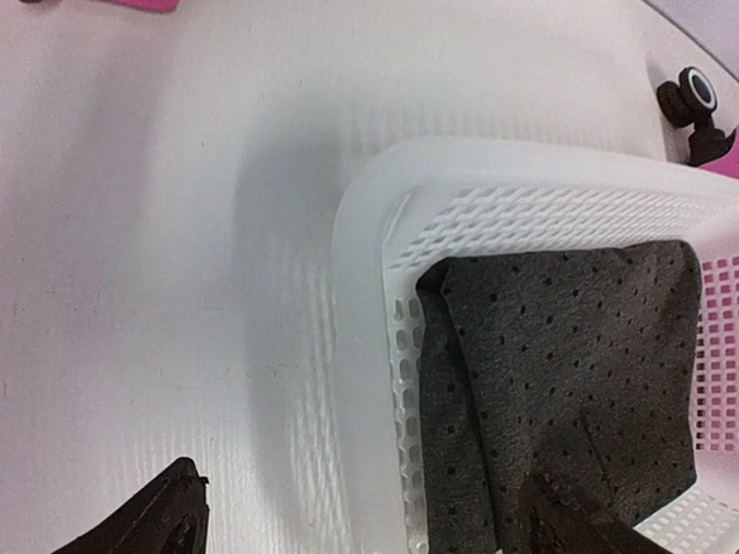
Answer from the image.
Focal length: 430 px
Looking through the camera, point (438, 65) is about 10in away.
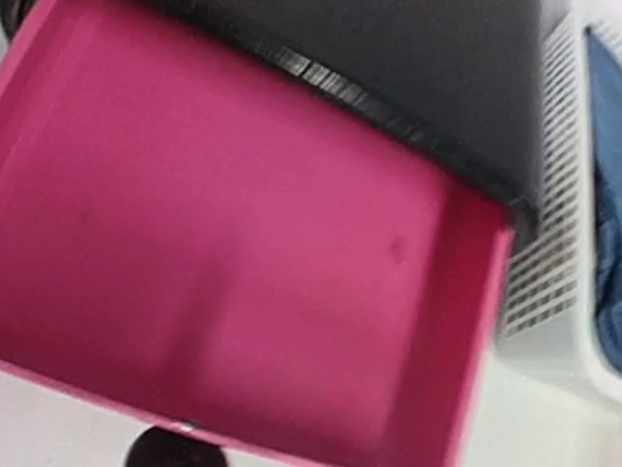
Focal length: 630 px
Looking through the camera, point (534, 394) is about 17in away.
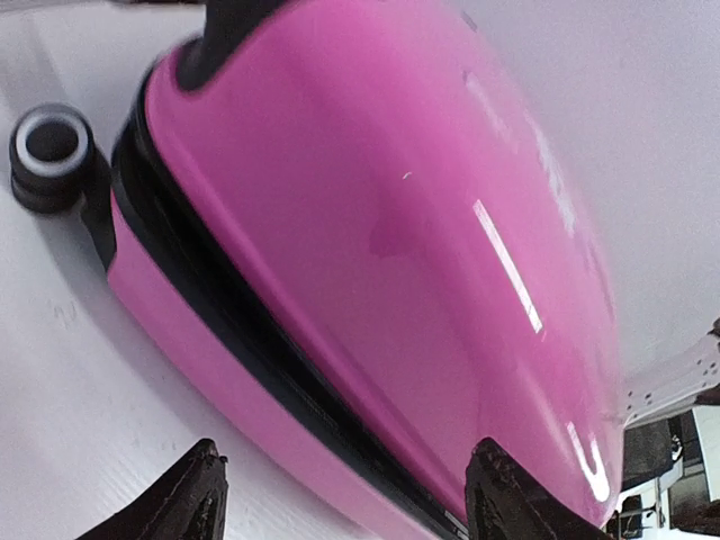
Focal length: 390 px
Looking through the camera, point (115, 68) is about 10in away.
